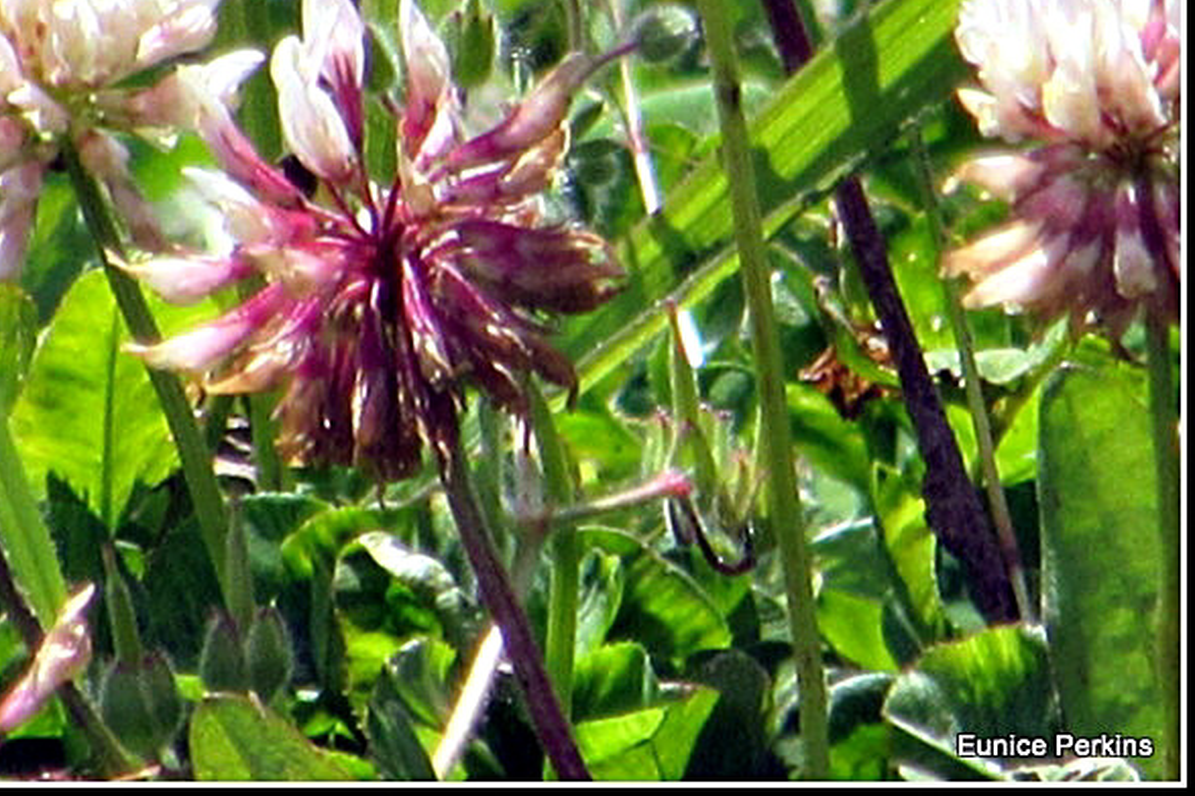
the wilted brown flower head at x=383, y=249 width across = 0.8 in
